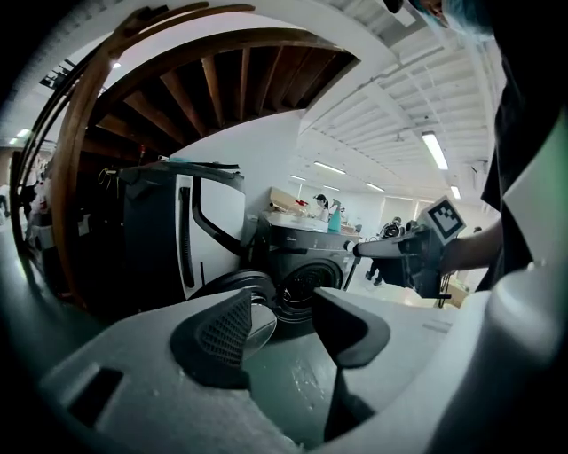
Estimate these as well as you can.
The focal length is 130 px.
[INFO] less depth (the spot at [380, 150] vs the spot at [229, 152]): The spot at [229, 152]
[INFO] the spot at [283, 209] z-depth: 1.49 m
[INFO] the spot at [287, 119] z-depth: 1.77 m
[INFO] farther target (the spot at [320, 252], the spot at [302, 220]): The spot at [302, 220]
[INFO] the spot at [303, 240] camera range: 0.65 m
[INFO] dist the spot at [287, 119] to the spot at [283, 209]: 1.50 m
